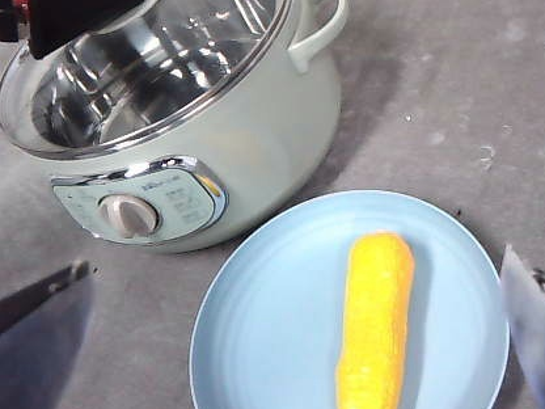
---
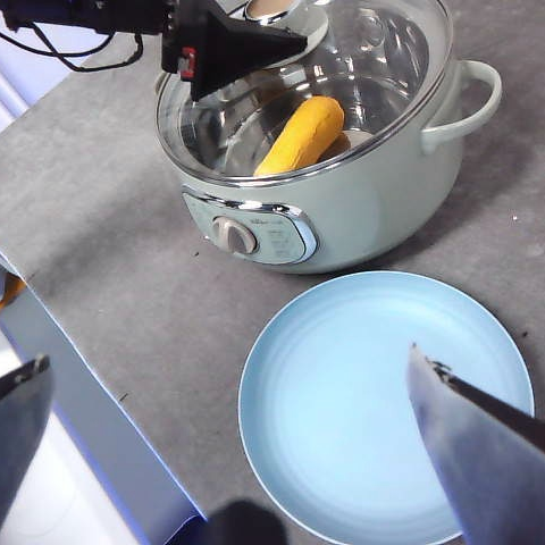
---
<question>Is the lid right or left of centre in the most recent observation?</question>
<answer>Right</answer>
